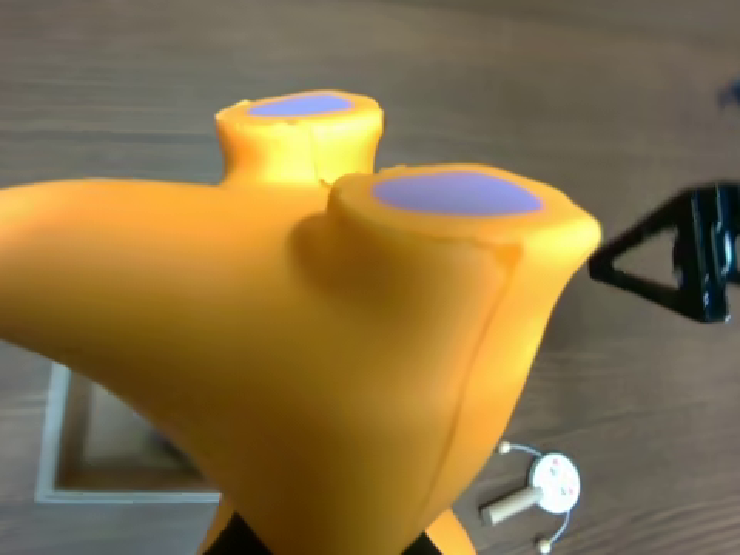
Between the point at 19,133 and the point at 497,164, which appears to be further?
the point at 497,164

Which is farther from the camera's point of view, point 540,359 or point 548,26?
point 548,26

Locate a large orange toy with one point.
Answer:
(298, 322)

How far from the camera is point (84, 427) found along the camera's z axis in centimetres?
34.8

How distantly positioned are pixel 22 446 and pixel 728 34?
35.06 inches

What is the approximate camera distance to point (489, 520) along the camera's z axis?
431 mm

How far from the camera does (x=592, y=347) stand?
0.509 m

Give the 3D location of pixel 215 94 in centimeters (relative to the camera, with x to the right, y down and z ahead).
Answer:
(-13.8, -16.2, 43.5)

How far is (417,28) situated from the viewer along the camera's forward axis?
0.519 meters

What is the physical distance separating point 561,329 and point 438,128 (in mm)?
231

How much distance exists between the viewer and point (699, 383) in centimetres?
54.3

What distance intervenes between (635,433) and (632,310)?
0.402ft

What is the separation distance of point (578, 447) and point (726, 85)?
1.629ft

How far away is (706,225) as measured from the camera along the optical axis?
24.8cm

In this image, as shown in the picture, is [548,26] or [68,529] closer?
[68,529]

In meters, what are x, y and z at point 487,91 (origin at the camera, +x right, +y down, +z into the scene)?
(0.122, -0.193, 0.531)

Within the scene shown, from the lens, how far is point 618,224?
55.0 cm

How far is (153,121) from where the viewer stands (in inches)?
16.29
